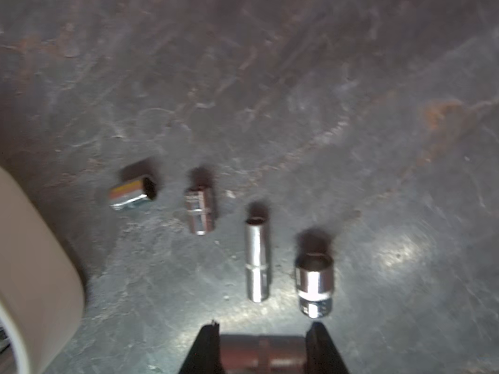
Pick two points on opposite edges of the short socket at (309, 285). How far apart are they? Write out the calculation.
Physical span ≈ 2.2 cm
Opposite edges: (296, 285), (333, 285)
Span in the image = 333 - 296 = 37 px
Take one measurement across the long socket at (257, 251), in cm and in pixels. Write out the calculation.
Physical span ≈ 5.1 cm
Opposite edges: (257, 216), (258, 302)
Span in the image = sqrt((258 - 257)^2 + (302 - 216)^2) = 86 px
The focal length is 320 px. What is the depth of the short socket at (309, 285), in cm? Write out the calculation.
Distance = focal length * physical span / span in the image = 320 * 2.2 / 37 = 19.0 cm
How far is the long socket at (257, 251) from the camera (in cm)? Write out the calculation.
Distance = focal length * physical span / span in the image = 320 * 5.1 / 86 = 19.0 cm
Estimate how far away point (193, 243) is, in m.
0.21
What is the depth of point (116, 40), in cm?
19.7
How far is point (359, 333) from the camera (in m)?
0.21
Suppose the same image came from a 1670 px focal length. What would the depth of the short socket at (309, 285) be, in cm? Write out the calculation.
Distance = focal length * physical span / span in the image = 1670 * 2.2 / 37 = 99.3 cm
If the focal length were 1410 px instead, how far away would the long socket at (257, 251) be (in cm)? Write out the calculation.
Distance = focal length * physical span / span in the image = 1410 * 5.1 / 86 = 83.6 cm
